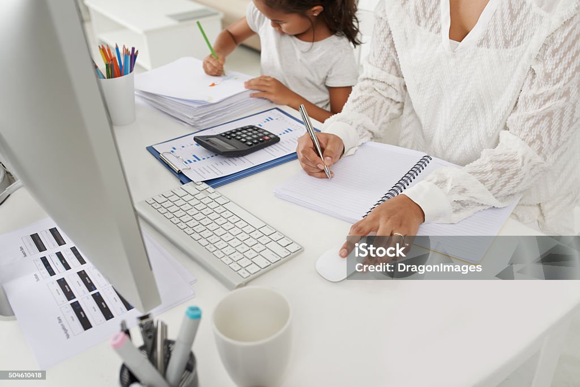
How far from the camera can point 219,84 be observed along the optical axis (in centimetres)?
126

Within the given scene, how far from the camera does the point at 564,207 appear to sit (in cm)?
102

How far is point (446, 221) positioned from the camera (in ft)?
2.51

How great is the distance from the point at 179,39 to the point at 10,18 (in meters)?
2.79

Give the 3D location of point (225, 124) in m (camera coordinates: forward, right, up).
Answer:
(1.12, -0.16, 0.17)

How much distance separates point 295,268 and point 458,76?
62 cm

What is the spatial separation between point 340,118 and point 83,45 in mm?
769

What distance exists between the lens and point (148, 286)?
45 centimetres

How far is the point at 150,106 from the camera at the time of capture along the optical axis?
1.23 metres

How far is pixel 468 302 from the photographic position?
2.03ft

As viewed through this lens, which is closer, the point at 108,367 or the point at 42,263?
the point at 108,367

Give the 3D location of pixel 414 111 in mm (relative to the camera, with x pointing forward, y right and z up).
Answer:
(1164, 321, 211)

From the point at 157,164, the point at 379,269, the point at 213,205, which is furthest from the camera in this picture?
the point at 157,164

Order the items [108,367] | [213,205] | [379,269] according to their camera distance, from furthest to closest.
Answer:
1. [213,205]
2. [379,269]
3. [108,367]

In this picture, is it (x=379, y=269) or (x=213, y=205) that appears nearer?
(x=379, y=269)

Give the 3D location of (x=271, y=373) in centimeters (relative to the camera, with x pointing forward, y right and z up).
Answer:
(47, -2, -19)

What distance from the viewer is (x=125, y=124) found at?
1130mm

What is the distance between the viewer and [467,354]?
0.55 m

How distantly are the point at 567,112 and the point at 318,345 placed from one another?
64 cm

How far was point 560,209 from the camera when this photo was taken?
39.8 inches

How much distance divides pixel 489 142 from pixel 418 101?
0.64 ft

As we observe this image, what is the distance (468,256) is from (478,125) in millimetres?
446

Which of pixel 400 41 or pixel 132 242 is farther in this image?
pixel 400 41
